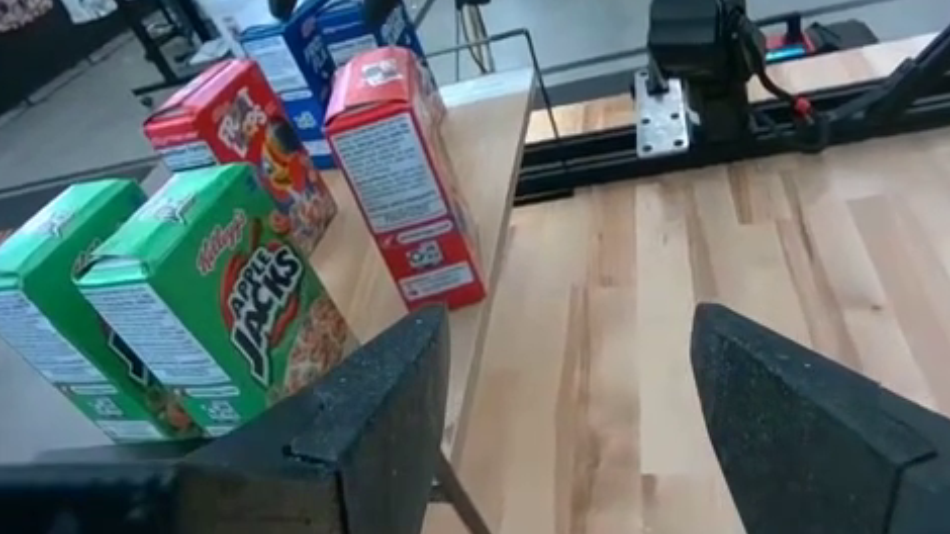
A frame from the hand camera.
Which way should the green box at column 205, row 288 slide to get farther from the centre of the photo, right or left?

left

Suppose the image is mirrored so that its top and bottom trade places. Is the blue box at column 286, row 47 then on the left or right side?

left

